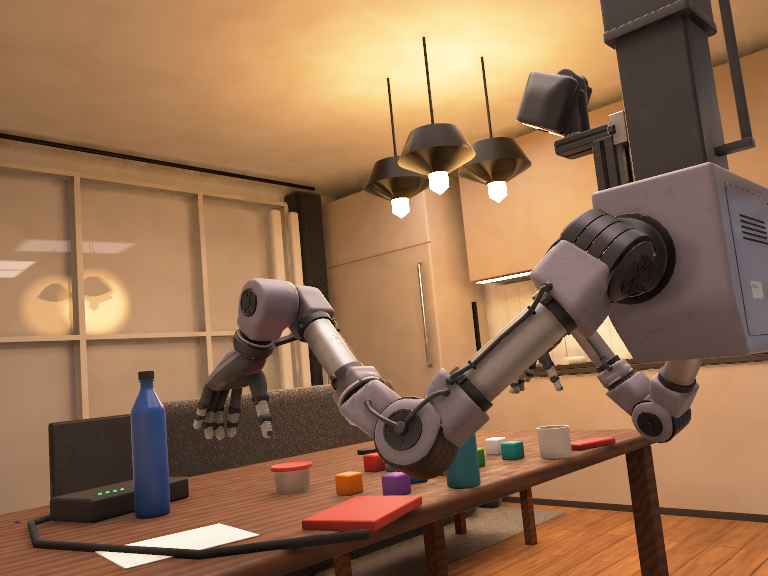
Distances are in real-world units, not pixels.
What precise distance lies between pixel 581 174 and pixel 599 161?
12.172ft

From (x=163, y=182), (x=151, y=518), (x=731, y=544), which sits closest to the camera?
(x=151, y=518)

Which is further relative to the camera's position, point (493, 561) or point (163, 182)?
point (163, 182)

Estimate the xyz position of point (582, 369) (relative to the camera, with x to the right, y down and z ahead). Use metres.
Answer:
(1.271, 0.522, 4.305)

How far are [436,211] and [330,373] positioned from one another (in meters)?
4.487

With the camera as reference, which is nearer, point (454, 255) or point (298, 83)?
point (298, 83)

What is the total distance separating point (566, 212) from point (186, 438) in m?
2.901

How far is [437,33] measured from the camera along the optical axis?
3490 mm

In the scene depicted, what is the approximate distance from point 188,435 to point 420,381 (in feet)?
6.895

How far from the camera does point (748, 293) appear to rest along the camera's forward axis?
89.9cm

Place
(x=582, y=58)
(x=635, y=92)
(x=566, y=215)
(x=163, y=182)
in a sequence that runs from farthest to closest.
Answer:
(x=163, y=182) → (x=566, y=215) → (x=582, y=58) → (x=635, y=92)

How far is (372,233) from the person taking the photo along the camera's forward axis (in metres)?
5.677

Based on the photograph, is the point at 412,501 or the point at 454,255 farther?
the point at 454,255

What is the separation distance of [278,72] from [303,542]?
10.507 ft

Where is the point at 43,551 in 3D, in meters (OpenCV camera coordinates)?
(-0.588, 0.455, 1.160)

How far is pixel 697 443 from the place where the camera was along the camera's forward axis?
150.68 inches

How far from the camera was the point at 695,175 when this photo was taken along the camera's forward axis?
88.7cm

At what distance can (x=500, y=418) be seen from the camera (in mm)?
4748

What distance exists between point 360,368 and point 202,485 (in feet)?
3.315

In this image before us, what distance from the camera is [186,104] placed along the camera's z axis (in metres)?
4.072

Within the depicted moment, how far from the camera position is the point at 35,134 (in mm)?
4313

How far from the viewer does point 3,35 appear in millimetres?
3128

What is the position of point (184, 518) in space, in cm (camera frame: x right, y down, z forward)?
(-39.7, 45.9, 133.9)
